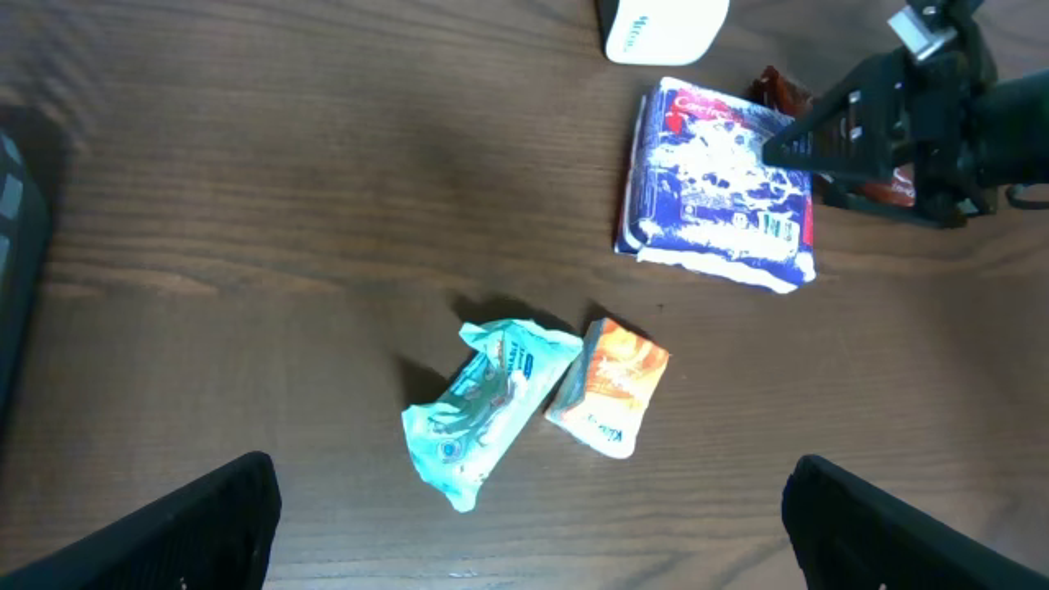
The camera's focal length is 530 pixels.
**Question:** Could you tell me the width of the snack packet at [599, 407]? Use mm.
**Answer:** 52 millimeters

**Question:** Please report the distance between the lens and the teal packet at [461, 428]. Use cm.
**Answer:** 29.5 centimeters

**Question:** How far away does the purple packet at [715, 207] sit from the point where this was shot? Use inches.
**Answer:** 13.4 inches

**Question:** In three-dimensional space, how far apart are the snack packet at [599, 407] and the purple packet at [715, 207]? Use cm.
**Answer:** 14.7 centimeters

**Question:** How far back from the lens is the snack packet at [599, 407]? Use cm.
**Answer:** 31.8 centimeters

